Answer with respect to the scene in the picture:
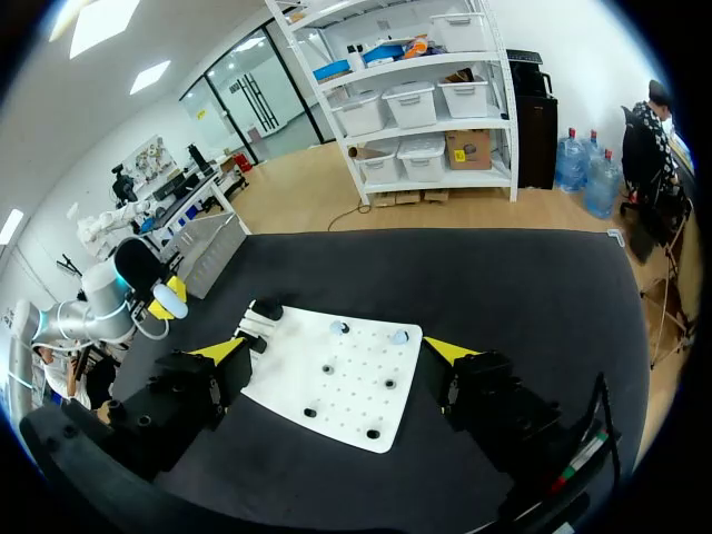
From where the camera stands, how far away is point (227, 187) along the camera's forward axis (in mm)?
3381

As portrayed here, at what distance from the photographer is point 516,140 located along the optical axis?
97.2 centimetres

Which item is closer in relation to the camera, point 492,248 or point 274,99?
point 492,248

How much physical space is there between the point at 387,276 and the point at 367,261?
4.9 centimetres

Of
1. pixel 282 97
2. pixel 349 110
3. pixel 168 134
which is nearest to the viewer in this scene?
pixel 349 110

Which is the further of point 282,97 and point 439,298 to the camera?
point 282,97

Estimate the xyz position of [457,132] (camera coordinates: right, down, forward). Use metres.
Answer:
(0.746, -0.819, 1.225)

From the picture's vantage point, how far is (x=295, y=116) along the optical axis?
3304mm

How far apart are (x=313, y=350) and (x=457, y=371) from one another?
25.6cm

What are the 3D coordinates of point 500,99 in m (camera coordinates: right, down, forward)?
(1.105, -1.122, 1.073)

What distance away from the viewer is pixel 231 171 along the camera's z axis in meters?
3.702

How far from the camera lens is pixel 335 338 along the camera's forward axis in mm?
299

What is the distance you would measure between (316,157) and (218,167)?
1.919 meters

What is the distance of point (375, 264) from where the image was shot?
37.2cm

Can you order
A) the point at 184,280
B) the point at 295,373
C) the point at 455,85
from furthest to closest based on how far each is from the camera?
the point at 455,85 > the point at 184,280 > the point at 295,373

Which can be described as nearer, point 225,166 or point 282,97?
point 282,97

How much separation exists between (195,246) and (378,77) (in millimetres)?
1709

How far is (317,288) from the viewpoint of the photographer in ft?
1.257

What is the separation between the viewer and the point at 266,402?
0.865 feet

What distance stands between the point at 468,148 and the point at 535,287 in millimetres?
1429

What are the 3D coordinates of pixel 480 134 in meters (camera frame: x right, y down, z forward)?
(0.879, -0.802, 1.154)

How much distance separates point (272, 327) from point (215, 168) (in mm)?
4178

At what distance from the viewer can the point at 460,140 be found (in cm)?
126.1
